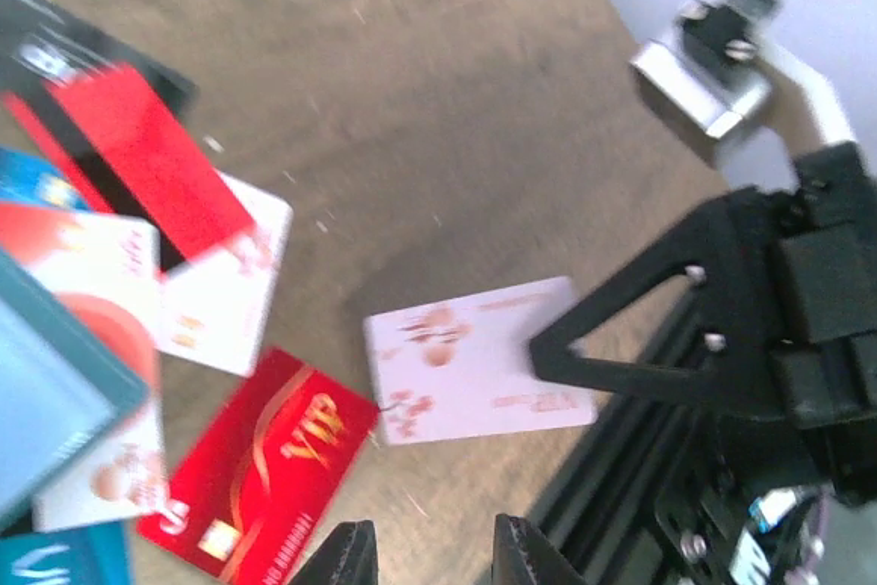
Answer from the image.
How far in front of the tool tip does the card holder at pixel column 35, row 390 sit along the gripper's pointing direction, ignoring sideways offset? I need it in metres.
Close to 0.086m.

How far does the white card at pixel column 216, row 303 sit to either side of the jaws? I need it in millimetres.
87mm left, roughly.

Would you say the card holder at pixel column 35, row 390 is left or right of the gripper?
Should be left.

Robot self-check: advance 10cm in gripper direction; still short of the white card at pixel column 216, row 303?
yep

